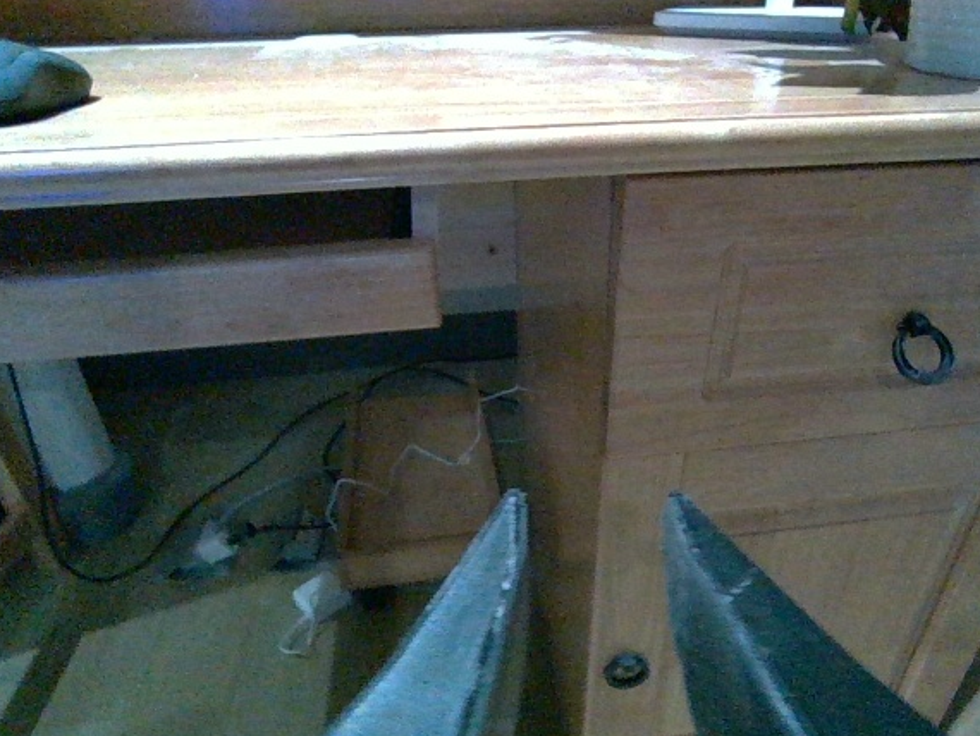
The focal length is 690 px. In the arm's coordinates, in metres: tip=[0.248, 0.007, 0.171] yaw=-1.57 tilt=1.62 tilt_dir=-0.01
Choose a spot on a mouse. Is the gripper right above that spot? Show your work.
Mouse: at (26, 78)
Where the gripper would land: (587, 549)
Gap right in the picture: about -0.275 m
Gap up in the picture: about 0.310 m
Picture right, in the arm's axes = (cos(yaw), sin(yaw)) = (cos(-1.57), sin(-1.57)) = (0.001, -1.000)
Picture up, in the arm's axes = (-sin(yaw), cos(yaw)) = (1.000, 0.001)
Move = gap right * picture right + gap up * picture up = -0.275 * (0.001, -1.000) + 0.310 * (1.000, 0.001) = (0.310, 0.275) m
New position = tip + move = (0.248, 0.007) + (0.310, 0.275) = (0.558, 0.282) m
Length of the move = sqrt(0.310^2 + 0.275^2) = 0.414 m
Lined up (within 0.02 m)? 0.414 >= 0.02, so no
